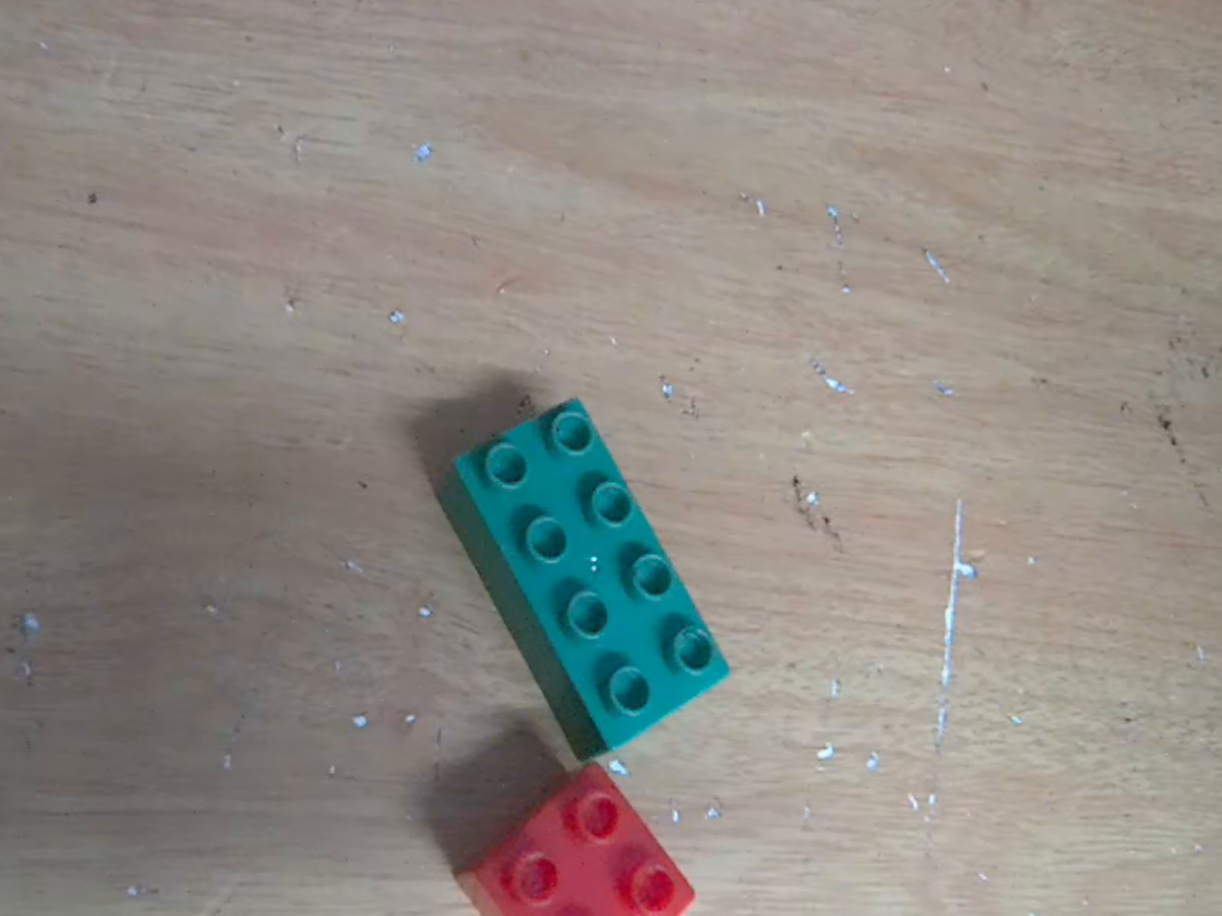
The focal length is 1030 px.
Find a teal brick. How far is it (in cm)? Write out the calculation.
Location: (587, 590)
Edges: (503, 435), (659, 722)
Size in pixels = √((659 − 503)² + (722 − 435)²) = 327 px
Physical size ≈ 6.3 cm
Depth = focal length × physical size / size in pixels = 1030 × 6.3 / 327 = 19.8 cm
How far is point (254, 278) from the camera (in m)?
0.227
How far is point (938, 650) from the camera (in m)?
0.252
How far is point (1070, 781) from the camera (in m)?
0.253
